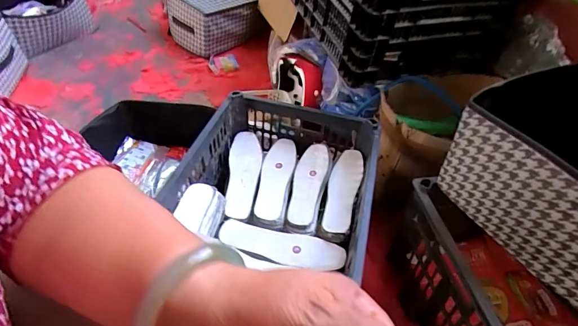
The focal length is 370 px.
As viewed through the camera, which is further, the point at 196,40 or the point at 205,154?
the point at 196,40

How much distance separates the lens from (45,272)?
261mm

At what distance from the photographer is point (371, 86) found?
2.922 feet

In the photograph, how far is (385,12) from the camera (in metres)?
0.74

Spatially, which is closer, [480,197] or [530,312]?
[480,197]

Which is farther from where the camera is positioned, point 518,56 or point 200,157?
point 518,56

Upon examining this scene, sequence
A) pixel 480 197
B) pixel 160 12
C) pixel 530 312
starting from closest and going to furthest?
1. pixel 480 197
2. pixel 530 312
3. pixel 160 12

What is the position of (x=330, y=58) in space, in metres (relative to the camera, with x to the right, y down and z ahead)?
(0.112, -0.276, 0.995)

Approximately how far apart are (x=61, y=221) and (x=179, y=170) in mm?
422

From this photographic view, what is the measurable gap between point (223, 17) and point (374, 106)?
2.959ft

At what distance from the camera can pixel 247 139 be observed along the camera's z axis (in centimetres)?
89.6

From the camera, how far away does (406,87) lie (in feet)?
2.92

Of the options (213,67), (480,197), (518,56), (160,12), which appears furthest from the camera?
(160,12)

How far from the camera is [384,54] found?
32.63 inches

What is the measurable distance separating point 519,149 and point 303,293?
44.7 cm

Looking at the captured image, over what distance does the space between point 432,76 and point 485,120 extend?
17.73 inches

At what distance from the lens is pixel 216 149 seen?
0.81 meters

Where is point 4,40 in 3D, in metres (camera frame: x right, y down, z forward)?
(-1.085, -0.466, 1.429)

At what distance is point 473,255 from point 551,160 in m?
0.39

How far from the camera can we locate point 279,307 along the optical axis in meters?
0.18

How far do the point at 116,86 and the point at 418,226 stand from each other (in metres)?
1.22

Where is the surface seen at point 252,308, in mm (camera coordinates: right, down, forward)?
(-18, 71, 182)

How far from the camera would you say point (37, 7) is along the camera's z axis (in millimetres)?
1812
